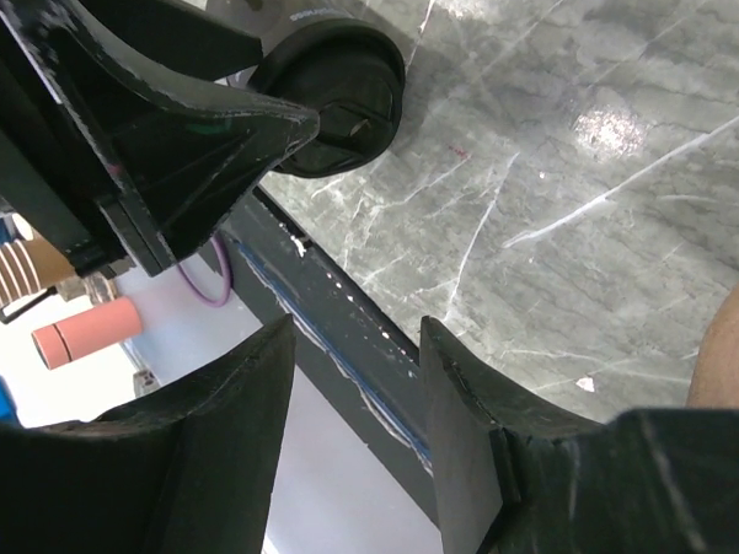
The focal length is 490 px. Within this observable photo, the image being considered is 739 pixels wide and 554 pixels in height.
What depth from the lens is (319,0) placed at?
0.734ft

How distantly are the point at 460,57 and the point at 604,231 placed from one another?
10.7 cm

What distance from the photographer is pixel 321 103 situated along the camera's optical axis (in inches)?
8.55

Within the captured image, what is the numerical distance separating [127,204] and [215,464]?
8.6 centimetres

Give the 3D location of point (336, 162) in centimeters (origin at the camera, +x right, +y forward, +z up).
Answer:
(-1.8, 25.7, 6.1)

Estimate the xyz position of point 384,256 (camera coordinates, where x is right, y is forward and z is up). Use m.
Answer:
(0.010, 0.318, 0.014)

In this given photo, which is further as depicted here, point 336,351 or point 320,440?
point 320,440

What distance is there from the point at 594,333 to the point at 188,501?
0.697 ft

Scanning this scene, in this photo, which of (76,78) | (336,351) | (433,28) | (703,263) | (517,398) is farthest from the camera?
(336,351)

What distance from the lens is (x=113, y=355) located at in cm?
95.9

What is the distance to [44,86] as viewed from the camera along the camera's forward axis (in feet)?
0.383

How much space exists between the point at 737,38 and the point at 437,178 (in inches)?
5.52

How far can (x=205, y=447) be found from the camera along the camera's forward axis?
0.245 ft

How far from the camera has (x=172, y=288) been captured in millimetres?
602

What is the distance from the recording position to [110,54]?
0.101m

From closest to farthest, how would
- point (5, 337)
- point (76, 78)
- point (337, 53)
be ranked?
point (76, 78) < point (337, 53) < point (5, 337)

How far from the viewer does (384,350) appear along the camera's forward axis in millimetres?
351

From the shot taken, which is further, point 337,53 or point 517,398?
point 337,53

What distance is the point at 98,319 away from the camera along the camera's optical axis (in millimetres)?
710

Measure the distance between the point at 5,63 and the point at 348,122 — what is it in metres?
0.149

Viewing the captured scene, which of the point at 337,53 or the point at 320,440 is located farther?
the point at 320,440

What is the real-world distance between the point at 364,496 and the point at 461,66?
0.372 metres

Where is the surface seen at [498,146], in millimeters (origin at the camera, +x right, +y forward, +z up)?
(63, 234, 64)
